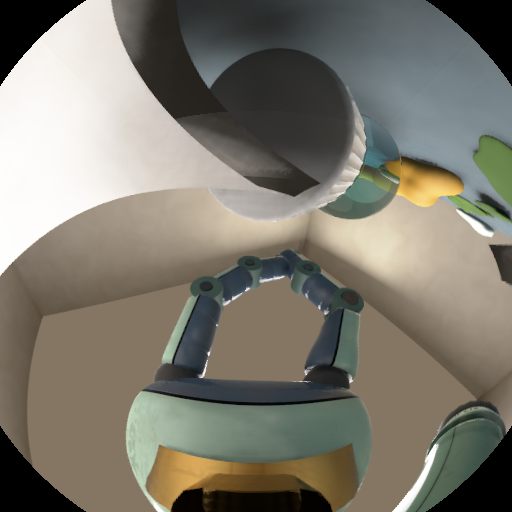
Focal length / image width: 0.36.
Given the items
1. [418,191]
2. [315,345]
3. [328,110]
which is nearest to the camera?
[328,110]

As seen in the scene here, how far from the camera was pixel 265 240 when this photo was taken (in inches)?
120.69

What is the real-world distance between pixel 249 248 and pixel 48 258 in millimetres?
3032

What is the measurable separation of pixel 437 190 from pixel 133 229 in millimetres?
2402

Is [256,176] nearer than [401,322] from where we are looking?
Yes

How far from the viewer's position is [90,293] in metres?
1.810

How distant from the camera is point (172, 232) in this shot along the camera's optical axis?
2162 millimetres

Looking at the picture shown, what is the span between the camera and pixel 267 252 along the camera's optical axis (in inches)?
127.13

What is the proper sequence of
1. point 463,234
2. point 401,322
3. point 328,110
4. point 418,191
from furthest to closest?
point 401,322
point 463,234
point 418,191
point 328,110

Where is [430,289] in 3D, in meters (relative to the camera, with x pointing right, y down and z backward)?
(2.280, 0.438, -1.627)

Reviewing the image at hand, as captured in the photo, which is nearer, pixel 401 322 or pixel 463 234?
pixel 463 234

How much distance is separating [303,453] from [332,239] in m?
3.290

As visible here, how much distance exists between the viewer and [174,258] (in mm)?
2347

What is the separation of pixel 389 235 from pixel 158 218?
302.3 cm

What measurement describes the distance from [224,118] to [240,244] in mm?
2833

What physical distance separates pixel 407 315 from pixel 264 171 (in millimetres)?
3049

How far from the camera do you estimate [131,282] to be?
2131 mm

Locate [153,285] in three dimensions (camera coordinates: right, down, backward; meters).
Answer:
(-1.465, 0.422, -2.348)

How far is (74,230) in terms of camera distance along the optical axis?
139.8 centimetres

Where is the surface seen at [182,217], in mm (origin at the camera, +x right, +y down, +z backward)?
(-912, -478, -2142)

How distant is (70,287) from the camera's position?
158.6cm

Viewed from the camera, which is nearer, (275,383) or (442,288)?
(275,383)

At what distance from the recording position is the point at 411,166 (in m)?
0.115
